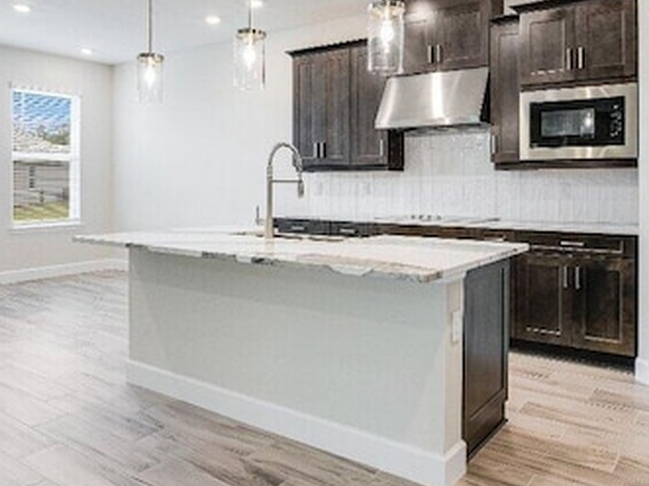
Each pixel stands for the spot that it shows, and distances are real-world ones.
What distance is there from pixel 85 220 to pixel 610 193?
636cm

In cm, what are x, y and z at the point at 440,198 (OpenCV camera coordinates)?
(103, -41, 522)

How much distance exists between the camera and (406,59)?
15.8 feet

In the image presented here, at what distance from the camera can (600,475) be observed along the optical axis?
2.57 meters

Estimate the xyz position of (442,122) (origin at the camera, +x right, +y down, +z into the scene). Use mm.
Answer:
(926, -958, 4553)

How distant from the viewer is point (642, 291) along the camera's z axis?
11.8 ft

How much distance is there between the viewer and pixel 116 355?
4.22m

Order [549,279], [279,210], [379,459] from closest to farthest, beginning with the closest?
[379,459], [549,279], [279,210]

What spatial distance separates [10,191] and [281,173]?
3.25m

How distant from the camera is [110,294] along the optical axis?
637 cm

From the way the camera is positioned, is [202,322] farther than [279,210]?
No

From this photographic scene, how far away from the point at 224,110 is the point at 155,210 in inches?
69.6

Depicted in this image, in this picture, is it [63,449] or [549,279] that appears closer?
[63,449]

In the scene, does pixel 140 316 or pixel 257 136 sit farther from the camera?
pixel 257 136

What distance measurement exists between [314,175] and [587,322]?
3126mm

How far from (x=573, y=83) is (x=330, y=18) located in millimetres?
2690

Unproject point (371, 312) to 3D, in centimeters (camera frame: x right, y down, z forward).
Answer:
(20, 29, 259)

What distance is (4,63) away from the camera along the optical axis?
6.76m

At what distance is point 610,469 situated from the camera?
262 cm

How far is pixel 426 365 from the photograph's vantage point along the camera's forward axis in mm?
2457

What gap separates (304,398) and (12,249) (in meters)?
5.57

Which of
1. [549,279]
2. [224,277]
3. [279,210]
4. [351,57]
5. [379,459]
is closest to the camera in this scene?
[379,459]

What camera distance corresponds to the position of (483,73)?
4436 mm
